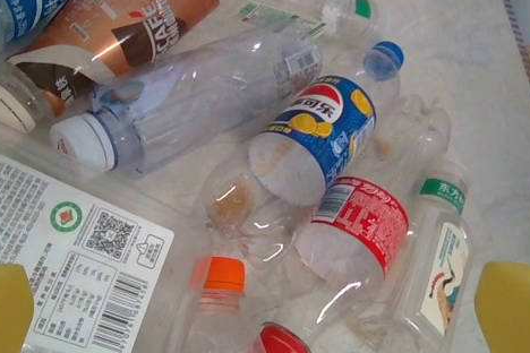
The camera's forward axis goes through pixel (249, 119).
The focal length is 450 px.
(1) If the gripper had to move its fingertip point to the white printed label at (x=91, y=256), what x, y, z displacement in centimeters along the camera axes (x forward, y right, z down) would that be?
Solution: [9.3, -6.7, 2.2]
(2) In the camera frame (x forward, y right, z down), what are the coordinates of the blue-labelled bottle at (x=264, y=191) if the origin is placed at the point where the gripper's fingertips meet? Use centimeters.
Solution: [15.9, 0.8, 0.6]
